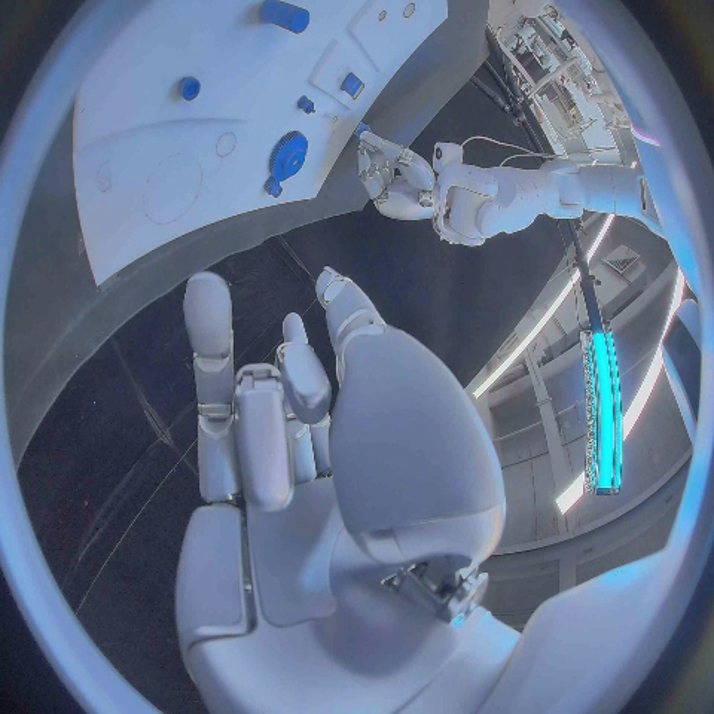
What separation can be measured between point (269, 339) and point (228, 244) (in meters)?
0.540

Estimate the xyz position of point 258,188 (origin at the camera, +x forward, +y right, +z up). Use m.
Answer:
(0.222, -0.126, 0.187)

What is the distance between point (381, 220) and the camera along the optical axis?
0.903 meters

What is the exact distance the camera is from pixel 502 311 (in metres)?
1.003

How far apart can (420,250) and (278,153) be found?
911 mm

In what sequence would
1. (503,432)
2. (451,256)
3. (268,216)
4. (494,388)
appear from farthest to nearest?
1. (494,388)
2. (503,432)
3. (451,256)
4. (268,216)

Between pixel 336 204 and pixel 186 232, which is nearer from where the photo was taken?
pixel 186 232

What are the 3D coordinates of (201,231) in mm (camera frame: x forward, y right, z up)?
(191, -186, 126)

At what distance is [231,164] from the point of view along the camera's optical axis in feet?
0.512

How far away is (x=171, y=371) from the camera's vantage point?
0.508 m

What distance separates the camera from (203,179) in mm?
139

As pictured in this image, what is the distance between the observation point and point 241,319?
0.708m

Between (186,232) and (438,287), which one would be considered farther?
(438,287)

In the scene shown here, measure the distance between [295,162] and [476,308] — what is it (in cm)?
113.3

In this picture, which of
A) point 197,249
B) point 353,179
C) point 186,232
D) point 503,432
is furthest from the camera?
point 503,432

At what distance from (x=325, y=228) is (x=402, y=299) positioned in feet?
1.645

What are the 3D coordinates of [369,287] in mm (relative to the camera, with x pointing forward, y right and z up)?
(1020, 104, 289)

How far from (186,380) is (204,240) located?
0.520 meters

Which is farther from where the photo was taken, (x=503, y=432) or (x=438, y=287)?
(x=503, y=432)

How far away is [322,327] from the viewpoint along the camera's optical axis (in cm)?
94.6

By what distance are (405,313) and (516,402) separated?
239.9cm

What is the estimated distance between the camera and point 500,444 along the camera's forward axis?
216.4 cm

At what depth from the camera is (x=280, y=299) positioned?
0.836 metres
